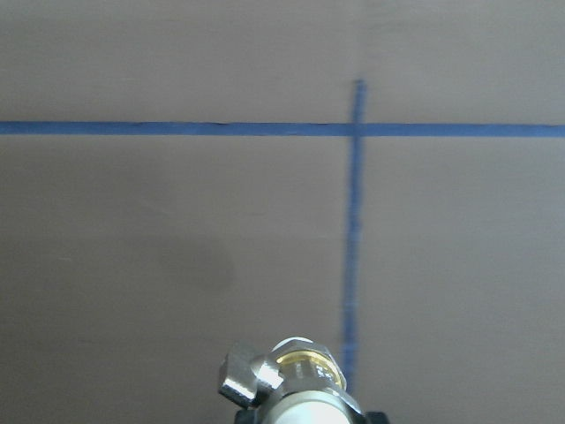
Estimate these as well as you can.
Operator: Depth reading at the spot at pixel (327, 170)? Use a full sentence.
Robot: The depth of the spot at pixel (327, 170) is 12.1 inches.
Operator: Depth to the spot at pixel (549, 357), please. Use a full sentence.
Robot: The camera depth at the spot at pixel (549, 357) is 12.5 inches.
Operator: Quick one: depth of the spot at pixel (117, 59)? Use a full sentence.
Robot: The camera depth at the spot at pixel (117, 59) is 12.0 inches.
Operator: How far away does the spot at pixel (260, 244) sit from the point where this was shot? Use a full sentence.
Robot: Along the camera's viewing axis, the spot at pixel (260, 244) is 12.1 inches out.
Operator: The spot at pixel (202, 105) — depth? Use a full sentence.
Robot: The depth of the spot at pixel (202, 105) is 12.0 inches.
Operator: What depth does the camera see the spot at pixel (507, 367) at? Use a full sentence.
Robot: The spot at pixel (507, 367) lies at roughly 12.4 inches from the camera.
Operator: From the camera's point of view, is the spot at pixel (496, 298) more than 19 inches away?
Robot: No.
